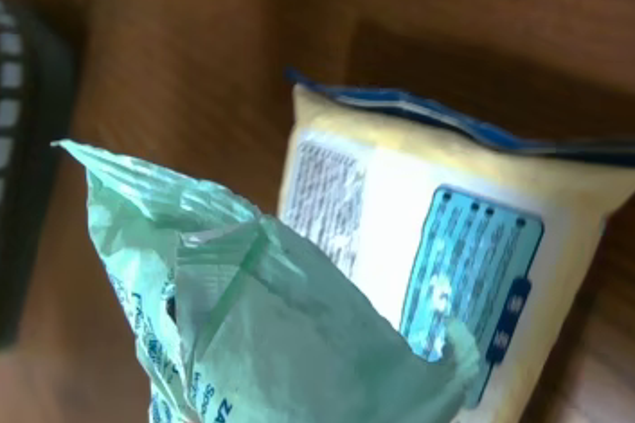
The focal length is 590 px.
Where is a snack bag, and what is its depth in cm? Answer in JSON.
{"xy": [454, 213], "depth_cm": 17.2}
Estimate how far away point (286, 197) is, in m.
0.23
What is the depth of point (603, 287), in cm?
17.4
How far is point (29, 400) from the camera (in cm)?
55.0
